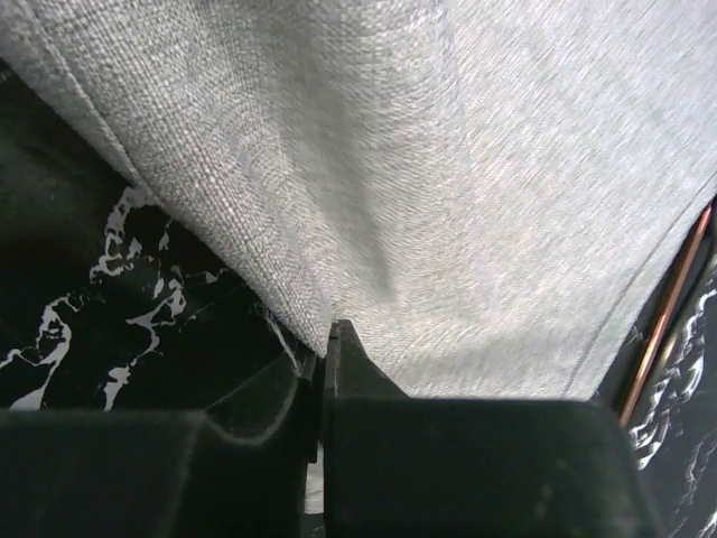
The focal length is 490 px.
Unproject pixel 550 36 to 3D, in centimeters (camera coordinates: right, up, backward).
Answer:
(7.9, 9.6, -20.0)

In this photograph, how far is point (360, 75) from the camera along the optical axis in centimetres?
13.3

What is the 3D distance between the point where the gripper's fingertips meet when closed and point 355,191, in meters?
0.04

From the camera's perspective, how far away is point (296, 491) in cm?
8.0

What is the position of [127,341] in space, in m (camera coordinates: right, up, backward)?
(-0.071, -0.022, -0.148)

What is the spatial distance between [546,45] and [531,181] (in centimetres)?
5.5

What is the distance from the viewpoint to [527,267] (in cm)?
21.1

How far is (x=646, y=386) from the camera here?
271mm

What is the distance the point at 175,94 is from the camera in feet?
0.39

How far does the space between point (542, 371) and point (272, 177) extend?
0.16 metres

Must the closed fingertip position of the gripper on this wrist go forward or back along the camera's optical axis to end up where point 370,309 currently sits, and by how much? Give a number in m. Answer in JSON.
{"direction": "forward", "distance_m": 0.028}

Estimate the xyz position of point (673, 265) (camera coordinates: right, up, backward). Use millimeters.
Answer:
(169, 2, -260)

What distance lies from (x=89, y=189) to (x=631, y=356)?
0.26 metres

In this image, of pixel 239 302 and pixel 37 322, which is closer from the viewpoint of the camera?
pixel 37 322

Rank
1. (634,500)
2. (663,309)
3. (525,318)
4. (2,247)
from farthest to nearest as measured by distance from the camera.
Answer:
(663,309) → (525,318) → (2,247) → (634,500)

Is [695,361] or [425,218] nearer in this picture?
[425,218]

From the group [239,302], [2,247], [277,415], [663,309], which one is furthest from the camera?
[663,309]

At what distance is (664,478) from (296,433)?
1.004 feet

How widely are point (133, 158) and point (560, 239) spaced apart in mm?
176

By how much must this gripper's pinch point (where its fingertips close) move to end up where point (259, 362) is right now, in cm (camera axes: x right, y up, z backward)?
(-2.4, -1.3, -1.9)

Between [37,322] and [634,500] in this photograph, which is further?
[37,322]

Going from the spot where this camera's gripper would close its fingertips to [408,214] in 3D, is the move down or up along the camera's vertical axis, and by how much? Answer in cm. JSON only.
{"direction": "up", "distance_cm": 3.7}

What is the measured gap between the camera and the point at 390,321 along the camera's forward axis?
0.598ft

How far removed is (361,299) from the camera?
174 millimetres

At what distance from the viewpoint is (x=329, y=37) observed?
5.00 inches

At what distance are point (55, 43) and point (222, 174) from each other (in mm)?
45

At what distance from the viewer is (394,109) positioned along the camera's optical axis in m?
0.14
